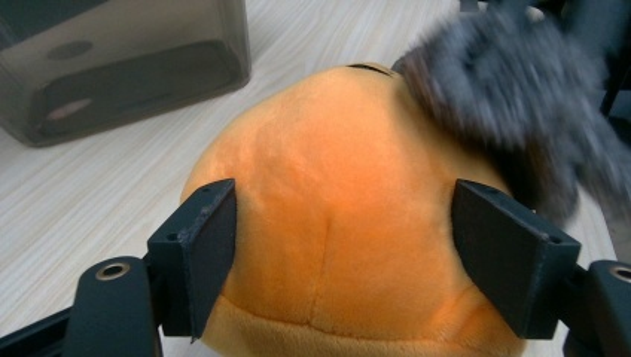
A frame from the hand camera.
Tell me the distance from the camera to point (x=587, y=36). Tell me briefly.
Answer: Point (x=587, y=36) is at a depth of 94 mm.
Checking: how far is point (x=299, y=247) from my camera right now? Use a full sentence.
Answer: Relative to the camera, point (x=299, y=247) sits at a depth of 87 mm.
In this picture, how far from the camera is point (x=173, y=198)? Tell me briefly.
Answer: Point (x=173, y=198) is at a depth of 211 mm.
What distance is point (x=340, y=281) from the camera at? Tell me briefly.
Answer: By my estimate, point (x=340, y=281) is 84 mm from the camera.
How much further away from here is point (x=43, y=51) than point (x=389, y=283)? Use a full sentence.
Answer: Compared with point (x=389, y=283), point (x=43, y=51) is farther from the lens by 126 mm.
